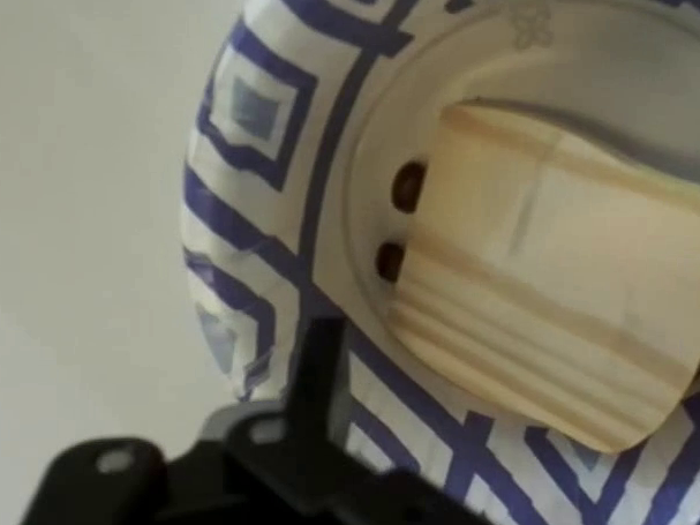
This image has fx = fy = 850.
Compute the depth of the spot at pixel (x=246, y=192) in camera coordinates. 15.9 cm.
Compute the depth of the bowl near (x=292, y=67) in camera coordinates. 14.6 cm.
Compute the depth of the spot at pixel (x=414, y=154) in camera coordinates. 18.2 cm.
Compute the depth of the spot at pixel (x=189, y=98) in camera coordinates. 19.7 cm.
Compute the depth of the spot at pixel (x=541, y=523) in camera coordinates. 19.6 cm.
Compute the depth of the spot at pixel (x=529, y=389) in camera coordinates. 18.9 cm.
